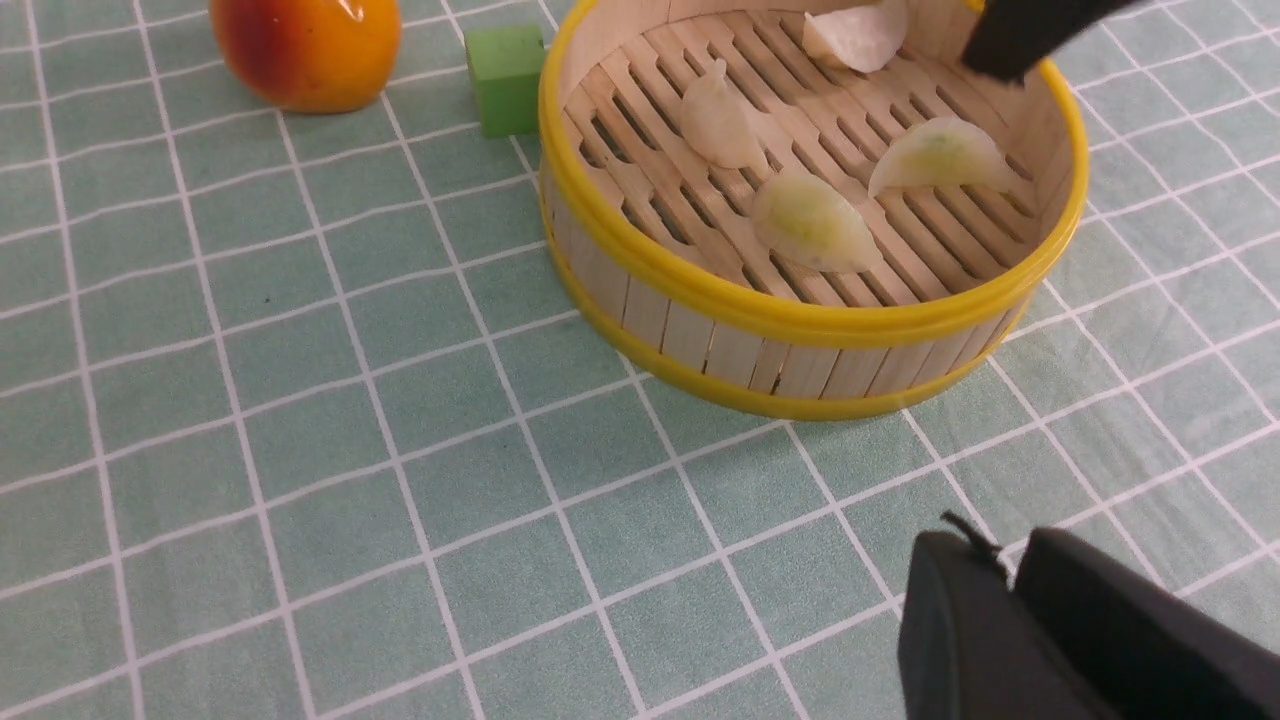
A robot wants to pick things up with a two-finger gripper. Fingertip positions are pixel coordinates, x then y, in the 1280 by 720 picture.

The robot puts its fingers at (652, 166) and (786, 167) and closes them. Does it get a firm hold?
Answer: No

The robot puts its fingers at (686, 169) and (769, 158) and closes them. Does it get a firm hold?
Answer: No

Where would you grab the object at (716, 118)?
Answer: [[646, 121], [774, 118]]

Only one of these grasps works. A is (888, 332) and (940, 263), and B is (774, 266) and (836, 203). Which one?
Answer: B

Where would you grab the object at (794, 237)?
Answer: [[788, 298], [824, 168]]

